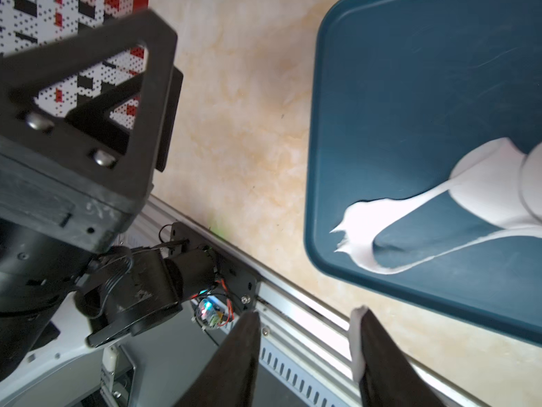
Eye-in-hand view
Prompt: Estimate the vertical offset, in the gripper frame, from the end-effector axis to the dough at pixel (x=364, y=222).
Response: Move the gripper 0.043 meters down.

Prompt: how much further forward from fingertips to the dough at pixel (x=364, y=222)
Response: Looks like 0.143 meters.

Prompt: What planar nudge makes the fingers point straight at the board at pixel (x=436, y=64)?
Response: Go 0.115 meters right and 0.093 meters up.

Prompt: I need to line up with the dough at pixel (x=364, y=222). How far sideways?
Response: 0.062 meters right, more or less.

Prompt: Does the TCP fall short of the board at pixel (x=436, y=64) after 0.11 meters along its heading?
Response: yes

